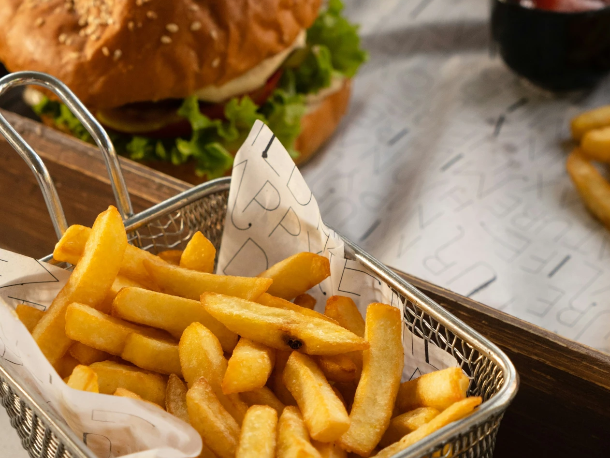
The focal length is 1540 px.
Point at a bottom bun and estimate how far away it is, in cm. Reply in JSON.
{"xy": [303, 140], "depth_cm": 59.6}
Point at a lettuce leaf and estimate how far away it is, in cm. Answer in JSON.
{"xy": [241, 110], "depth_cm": 56.5}
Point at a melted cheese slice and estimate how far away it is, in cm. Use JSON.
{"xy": [249, 76], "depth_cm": 57.6}
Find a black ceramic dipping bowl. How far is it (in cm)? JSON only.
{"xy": [566, 32], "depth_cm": 60.1}
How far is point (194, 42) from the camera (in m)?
0.554
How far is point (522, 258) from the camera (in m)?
0.555
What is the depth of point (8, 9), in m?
0.573
